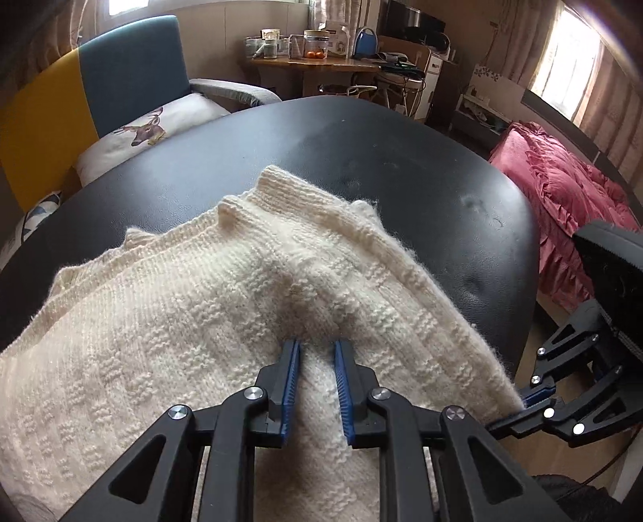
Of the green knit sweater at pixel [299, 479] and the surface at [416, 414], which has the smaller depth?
I don't see a green knit sweater.

At which pixel can you see a black padded table, and how far away, in metres?
[402, 161], 0.306m

how far away is the surface at [302, 268] from the camera in this shot
Answer in metres.
The surface at [302, 268] sits about 0.143m away.

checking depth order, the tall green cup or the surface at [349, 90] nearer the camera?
I can't find the tall green cup in this picture.

Quick check: how far is the cream knitted sweater at pixel [201, 301] from the surface at [124, 249]? Answer in metres.
They're about 0.119m apart.

